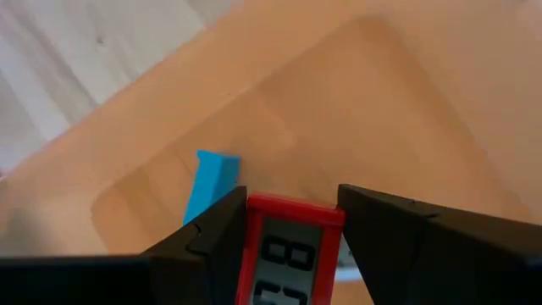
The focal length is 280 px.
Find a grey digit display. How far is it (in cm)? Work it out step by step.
Location: (289, 249)
Opposite edges: (257, 260), (315, 270)
Apparent span = √((315 - 257)² + (270 - 260)²) = 59 px
True span ≈ 1.9 cm
Depth = focal length · true span / apparent span = 280 · 1.9 / 59 = 9.0 cm
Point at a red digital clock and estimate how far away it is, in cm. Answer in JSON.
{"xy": [294, 229], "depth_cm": 9.2}
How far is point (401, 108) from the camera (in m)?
0.166
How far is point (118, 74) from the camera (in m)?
0.194
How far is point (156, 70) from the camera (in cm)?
19.0
